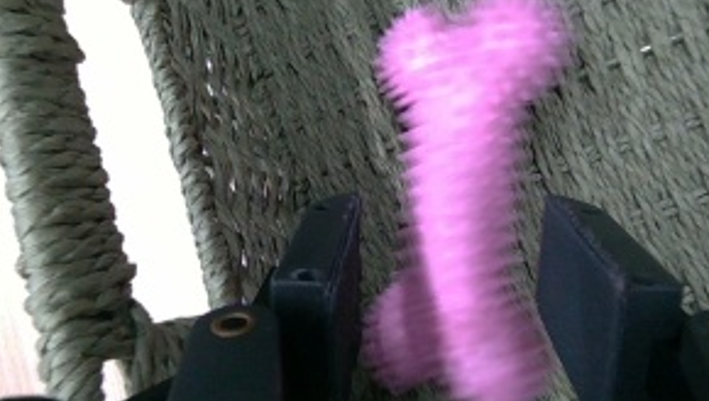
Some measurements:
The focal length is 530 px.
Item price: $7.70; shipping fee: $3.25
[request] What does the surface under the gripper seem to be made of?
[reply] Woven wicker or cord
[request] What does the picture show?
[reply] A blurry pink, spiky, bone-shaped object sits between two dark gripper fingers over a grey-green woven surface.
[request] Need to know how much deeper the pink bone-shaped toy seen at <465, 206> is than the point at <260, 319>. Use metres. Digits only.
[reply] 0.085
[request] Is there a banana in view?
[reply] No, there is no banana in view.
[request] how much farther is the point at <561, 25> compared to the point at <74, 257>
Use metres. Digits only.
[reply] 0.088
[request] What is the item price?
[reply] $7.70
